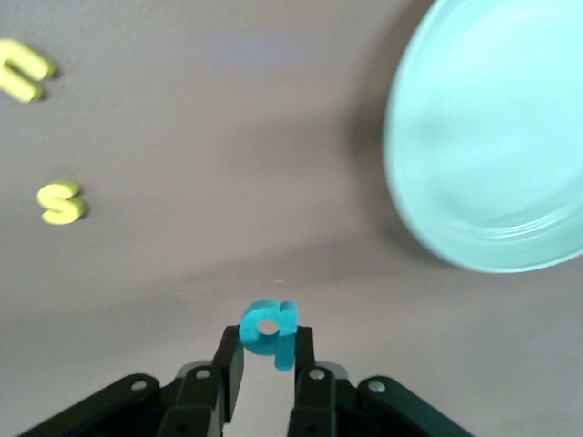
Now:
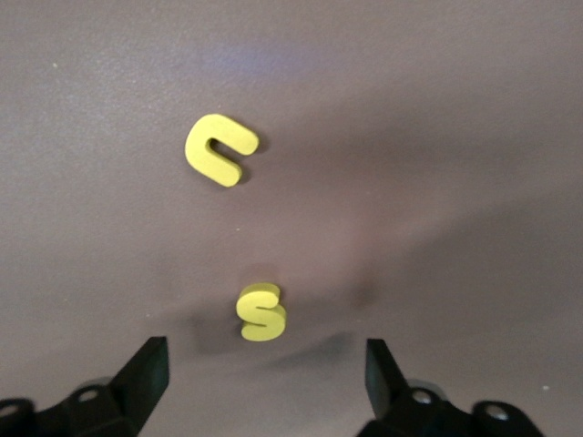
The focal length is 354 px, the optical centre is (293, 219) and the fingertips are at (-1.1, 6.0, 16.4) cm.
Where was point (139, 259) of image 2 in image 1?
out of view
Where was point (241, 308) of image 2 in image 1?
[41, 197]
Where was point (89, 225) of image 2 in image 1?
out of view
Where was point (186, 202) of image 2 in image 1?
out of view
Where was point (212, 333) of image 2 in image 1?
[21, 217]
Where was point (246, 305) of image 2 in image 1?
[45, 195]
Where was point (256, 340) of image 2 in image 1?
[55, 223]
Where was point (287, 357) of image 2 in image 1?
[86, 239]
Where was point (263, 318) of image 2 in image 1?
[60, 205]
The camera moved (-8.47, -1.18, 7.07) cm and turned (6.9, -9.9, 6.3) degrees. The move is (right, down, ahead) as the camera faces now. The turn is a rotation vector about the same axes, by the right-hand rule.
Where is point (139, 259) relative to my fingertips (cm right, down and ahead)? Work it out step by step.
In image 1: out of view, so can't triangulate
Depth ≈ 15.4 cm
Right of the camera = (x - centre x) * depth / focal length = (139 - 293) * 15.4 / 354 = -6.7 cm
Down from the camera = (y - centre y) * depth / focal length = (259 - 219) * 15.4 / 354 = 1.7 cm
Offset = (right, down, depth) - fingertips = (-6.7, 1.7, 15.4) - (-1.1, 6.0, 16.4) = (-5.6, -4.3, -1.0) cm
Is that point where the fingertips would close? no
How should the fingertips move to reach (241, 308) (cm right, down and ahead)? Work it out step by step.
In image 1: (41, 197)
Lens distortion: small
Without the rotation = (41, 197) rotated by (-6.9, 9.9, -6.3) degrees = (124, 262)
Shift in x = 124 - 241 = -117 px
Pixels from centre = 124 - 293 = -169 px
Depth = (focal length * move right - pixels from centre * move ahead) / shift = (354 * (-8.47) - (-169) * 7.07) / (-117) = (-2998.38 - (-1194.83)) / (-117) = -1803.55 / (-117) = 15.4 cm
Right of the camera = (x - centre x) * depth / focal length = (241 - 293) * 15.4 / 354 = -2.3 cm
Down from the camera = (y - centre y) * depth / focal length = (308 - 219) * 15.4 / 354 = 3.9 cm
Offset = (right, down, depth) - fingertips = (-2.3, 3.9, 15.4) - (-1.1, 6.0, 16.4) = (-1.2, -2.1, -1.0) cm
Is that point where the fingertips would close? no
